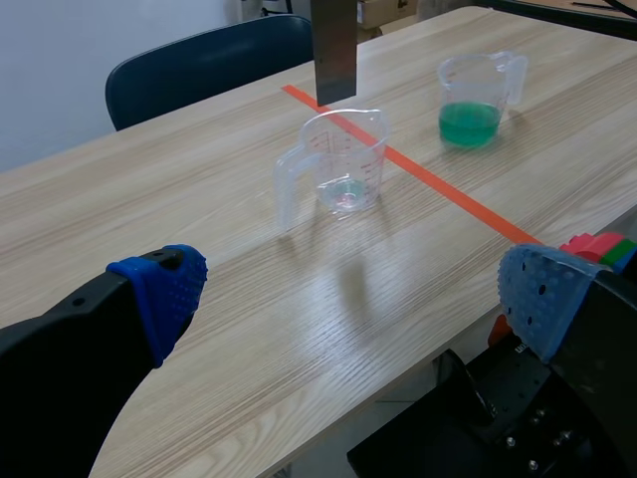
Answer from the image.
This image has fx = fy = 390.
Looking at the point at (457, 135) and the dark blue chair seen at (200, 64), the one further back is the dark blue chair seen at (200, 64).
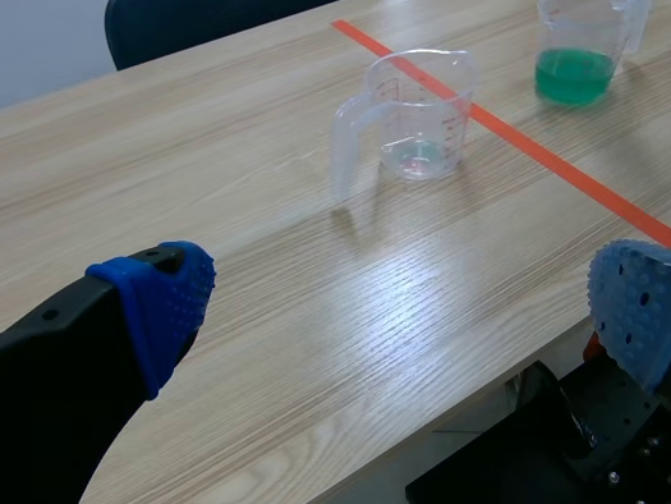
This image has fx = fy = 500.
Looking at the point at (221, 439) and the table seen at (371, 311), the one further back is the table seen at (371, 311).
